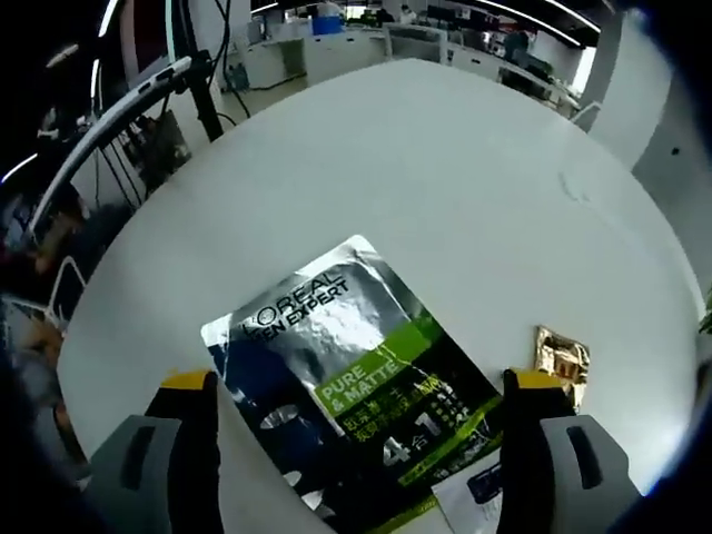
- depth order the point at (536, 254) vs the point at (495, 135) - farther: the point at (495, 135)
- the point at (317, 191) camera range: 0.182 m
- measured distance the point at (522, 336) to the point at (495, 135): 0.280 m
- range to the point at (522, 336): 0.120 m
- the point at (442, 112) camera depth: 0.277 m
- est. distance the point at (485, 273) to the point at (317, 191): 0.141 m
- Euclidean the point at (442, 112)–the point at (536, 254): 0.249 m
